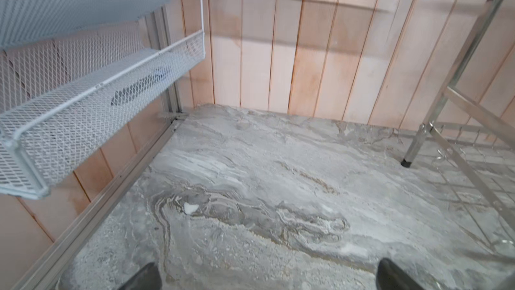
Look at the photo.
Query: The gripper tips — how far from the dish rack at (x=38, y=122)? Tell me briefly.
Result: The dish rack at (x=38, y=122) is 6.5 inches away.
